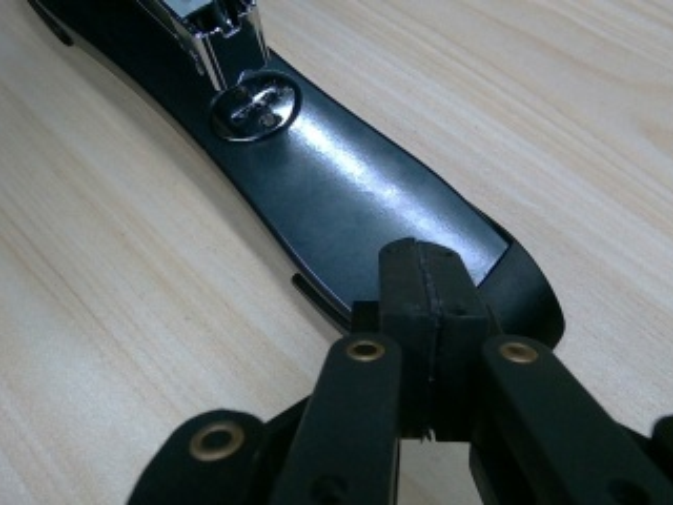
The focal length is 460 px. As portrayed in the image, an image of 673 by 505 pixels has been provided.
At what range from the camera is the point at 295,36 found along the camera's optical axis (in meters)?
0.17

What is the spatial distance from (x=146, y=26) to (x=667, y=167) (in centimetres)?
17.9

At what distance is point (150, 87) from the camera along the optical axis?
15.0 cm

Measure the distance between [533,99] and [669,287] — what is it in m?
0.08

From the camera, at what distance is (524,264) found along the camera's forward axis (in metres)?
0.11

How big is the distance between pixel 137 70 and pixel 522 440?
0.509 ft

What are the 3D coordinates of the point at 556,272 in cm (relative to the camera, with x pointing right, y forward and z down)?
(6.4, 12.9, 0.6)

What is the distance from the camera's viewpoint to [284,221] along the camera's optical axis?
0.408ft

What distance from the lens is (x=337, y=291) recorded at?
0.335 feet

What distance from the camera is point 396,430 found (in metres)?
0.05

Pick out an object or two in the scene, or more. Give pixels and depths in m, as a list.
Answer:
- shiny anvil (255,104): 0.140 m

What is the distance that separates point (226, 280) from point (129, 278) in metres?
0.03

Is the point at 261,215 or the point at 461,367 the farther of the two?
the point at 261,215

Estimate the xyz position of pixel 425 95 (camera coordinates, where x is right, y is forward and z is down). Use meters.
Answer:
(0.032, 0.158, -0.055)

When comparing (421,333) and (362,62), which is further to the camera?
(362,62)

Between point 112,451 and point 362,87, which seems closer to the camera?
point 112,451

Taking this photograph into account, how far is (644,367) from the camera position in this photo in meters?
0.12

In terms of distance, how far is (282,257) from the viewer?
0.14 metres
